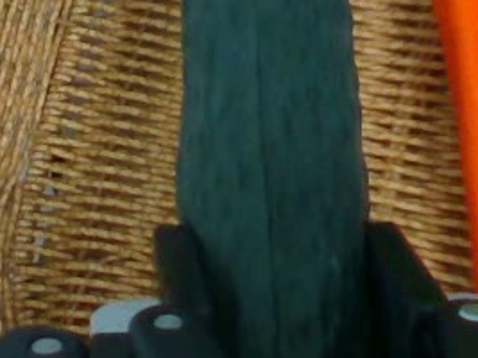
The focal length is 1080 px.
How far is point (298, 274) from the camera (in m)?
0.17
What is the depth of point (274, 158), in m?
0.18
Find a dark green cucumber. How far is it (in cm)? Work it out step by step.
Pixel: (273, 172)
Edges: (184, 98), (357, 85)
Span in the image = sqrt((357 - 184)^2 + (98 - 85)^2) = 173 px
Real span ≈ 3.0 cm
Depth = focal length * real span / span in the image = 1080 * 3.0 / 173 = 18.7 cm
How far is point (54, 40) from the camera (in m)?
0.38
